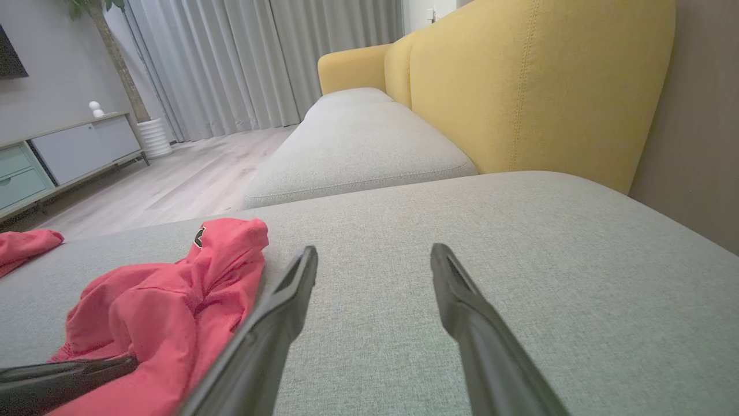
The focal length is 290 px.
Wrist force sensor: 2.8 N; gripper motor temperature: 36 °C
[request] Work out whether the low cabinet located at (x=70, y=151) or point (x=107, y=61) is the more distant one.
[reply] point (x=107, y=61)
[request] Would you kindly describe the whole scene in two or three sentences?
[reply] A sofa with grey seats and a yellow back stretches through a room with a light wood-look floor. Crumpled pinkish-red fabric lies on the near seat, beside the dark jaws of a gripper. In the background there are long curtains, a low cabinet and a plant in a white pot.
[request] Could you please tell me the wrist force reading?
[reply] 2.8 N
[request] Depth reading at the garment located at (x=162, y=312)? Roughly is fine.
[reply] 19 cm
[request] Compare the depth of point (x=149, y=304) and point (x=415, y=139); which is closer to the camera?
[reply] point (x=149, y=304)
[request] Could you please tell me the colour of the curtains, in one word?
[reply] Grey
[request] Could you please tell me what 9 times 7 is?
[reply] It is 63.
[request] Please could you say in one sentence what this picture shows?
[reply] It shows a gripper's view over a grey and yellow sofa with crumpled pinkish-red fabric on it, in a living room.
